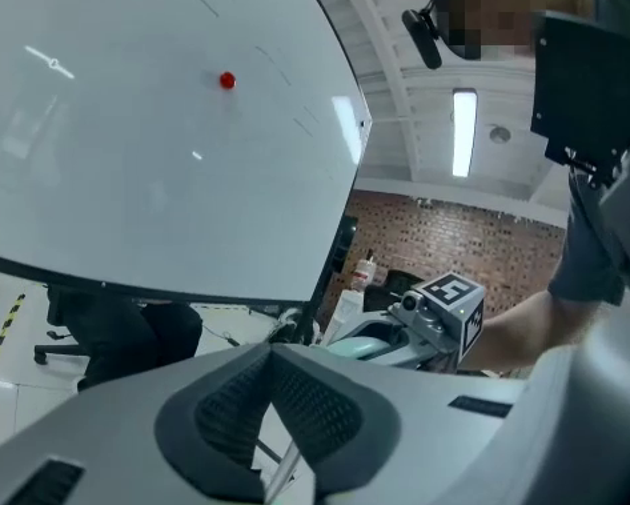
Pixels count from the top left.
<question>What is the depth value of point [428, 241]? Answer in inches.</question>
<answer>It's about 128.8 inches away.</answer>
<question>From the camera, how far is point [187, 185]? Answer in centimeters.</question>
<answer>It's roughly 29.4 centimeters from the lens.</answer>
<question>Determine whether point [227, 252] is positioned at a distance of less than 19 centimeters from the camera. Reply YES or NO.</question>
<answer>NO</answer>
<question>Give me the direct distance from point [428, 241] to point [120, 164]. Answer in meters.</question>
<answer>Approximately 3.776 meters.</answer>
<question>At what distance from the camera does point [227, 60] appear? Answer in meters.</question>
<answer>Somewhere near 0.272 meters.</answer>
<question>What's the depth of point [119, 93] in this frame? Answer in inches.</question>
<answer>It's about 5.9 inches away.</answer>
